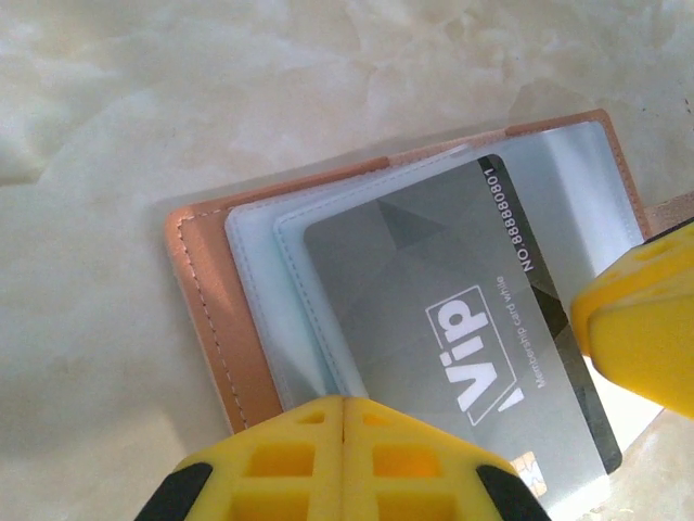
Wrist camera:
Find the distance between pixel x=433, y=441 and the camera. Looks like 7.1 centimeters.
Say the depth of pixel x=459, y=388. Approximately 9.9 centimeters.
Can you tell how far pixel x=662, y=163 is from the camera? The depth is 17.3 centimeters.
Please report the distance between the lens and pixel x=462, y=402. The camera is 9.9 centimeters from pixel x=462, y=402.
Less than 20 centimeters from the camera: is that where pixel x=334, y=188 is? Yes
